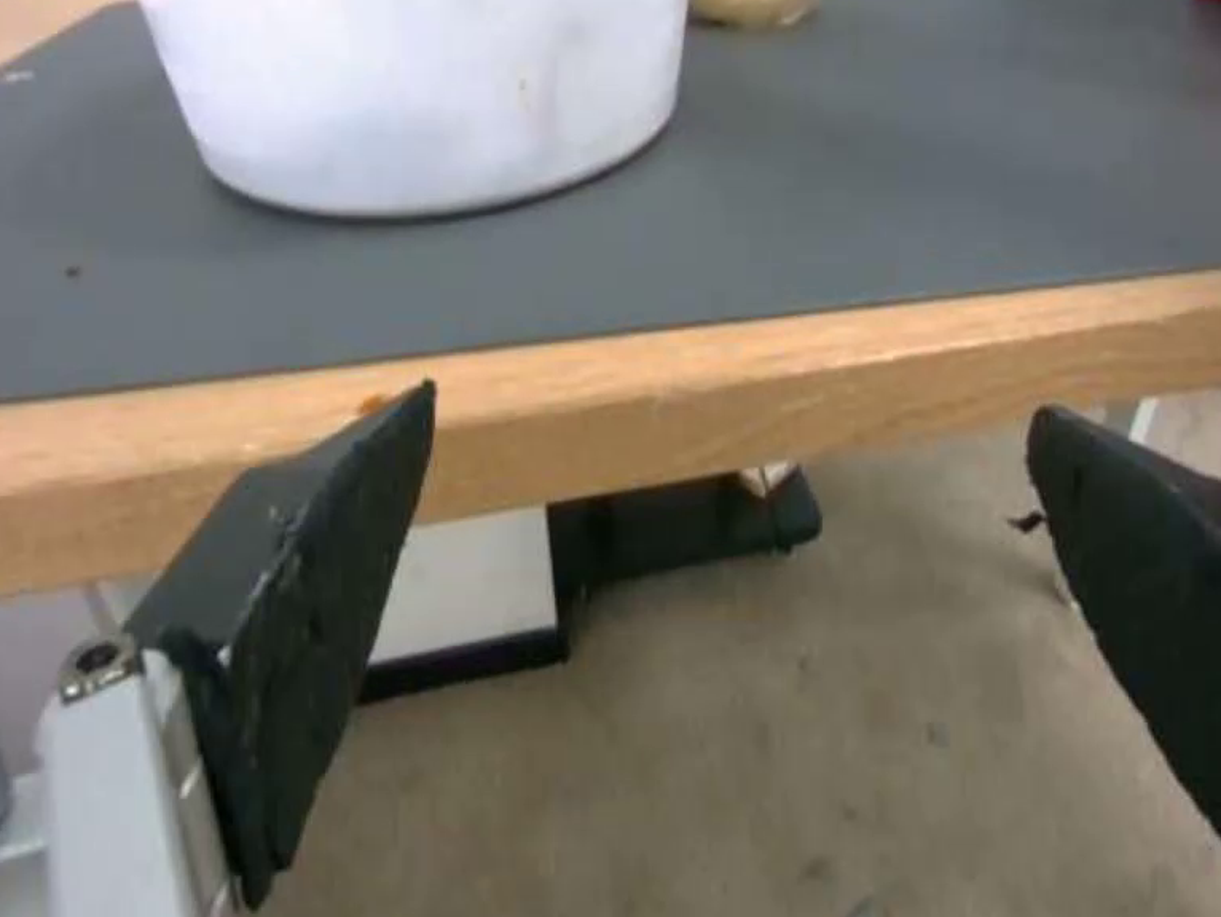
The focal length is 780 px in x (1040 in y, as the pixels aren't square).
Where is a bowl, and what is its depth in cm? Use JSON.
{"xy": [416, 31], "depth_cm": 21.0}
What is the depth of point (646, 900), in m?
0.895
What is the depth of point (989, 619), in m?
1.176
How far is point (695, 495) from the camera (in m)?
1.347
